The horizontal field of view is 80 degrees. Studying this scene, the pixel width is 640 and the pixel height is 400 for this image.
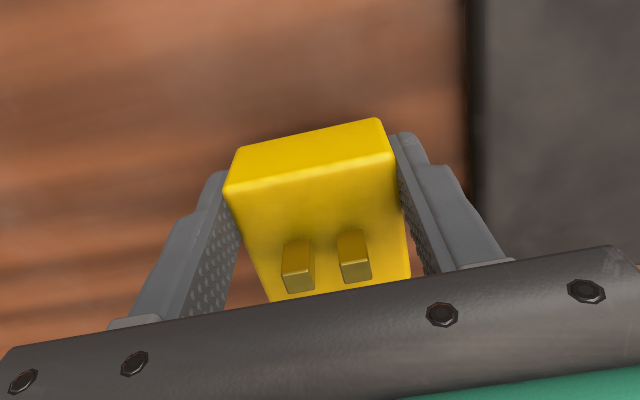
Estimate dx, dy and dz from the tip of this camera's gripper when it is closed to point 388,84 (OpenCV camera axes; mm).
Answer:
(32, -39, 12)

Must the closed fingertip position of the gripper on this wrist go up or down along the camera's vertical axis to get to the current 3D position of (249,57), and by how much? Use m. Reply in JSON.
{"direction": "up", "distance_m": 0.048}

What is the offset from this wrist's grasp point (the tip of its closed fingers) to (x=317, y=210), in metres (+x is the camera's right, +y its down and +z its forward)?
(0.002, 0.014, -0.018)

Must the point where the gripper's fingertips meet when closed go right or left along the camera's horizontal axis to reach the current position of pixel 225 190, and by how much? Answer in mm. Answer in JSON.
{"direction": "left", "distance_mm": 30}

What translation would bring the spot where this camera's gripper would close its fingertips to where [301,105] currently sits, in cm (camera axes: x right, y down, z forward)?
(-0.6, -3.1, 1.6)

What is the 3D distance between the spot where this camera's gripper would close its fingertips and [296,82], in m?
0.042

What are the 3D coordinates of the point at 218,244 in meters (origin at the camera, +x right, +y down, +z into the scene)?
(-0.032, 0.014, 0.120)

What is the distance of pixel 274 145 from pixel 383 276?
6.7 centimetres

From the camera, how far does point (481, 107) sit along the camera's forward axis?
0.504 ft

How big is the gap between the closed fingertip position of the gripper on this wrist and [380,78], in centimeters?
5.1

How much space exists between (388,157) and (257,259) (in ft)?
0.205

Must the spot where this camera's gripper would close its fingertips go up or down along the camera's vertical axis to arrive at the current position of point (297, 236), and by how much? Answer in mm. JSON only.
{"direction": "down", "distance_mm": 24}

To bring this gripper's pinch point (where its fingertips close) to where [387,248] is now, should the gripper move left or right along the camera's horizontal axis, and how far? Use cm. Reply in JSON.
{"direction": "right", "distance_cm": 2.8}

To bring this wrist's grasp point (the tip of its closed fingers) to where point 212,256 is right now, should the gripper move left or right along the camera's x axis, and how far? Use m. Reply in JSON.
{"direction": "left", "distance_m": 0.030}

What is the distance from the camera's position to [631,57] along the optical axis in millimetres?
142

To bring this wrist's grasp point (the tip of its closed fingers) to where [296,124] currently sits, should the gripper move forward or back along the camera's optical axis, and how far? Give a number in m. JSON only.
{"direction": "forward", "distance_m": 0.021}

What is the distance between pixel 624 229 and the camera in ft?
0.610

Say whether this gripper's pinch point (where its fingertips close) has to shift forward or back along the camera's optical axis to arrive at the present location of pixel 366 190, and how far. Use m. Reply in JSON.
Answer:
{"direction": "back", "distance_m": 0.023}

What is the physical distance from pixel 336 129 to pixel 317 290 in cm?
6.5

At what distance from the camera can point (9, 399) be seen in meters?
0.063
